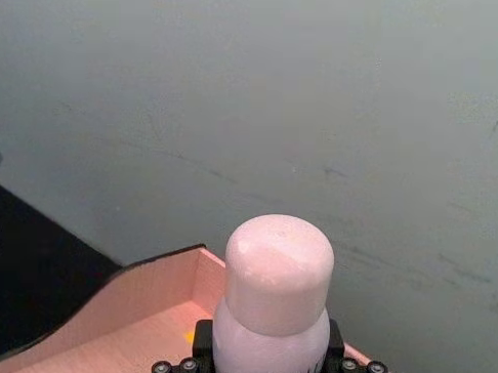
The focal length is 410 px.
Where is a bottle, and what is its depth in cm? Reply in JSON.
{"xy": [272, 320], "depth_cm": 12.3}
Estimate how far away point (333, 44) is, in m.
0.320
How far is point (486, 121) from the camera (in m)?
0.271
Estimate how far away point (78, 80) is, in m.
0.527
